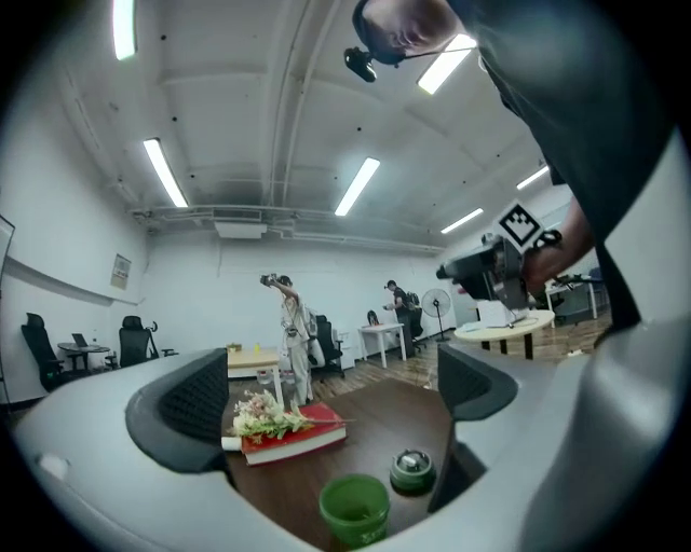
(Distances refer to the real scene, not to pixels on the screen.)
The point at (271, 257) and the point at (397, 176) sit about 11ft from each other.
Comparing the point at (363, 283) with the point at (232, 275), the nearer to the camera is the point at (232, 275).
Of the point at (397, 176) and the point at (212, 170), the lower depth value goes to the point at (212, 170).
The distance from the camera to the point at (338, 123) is 6ft.
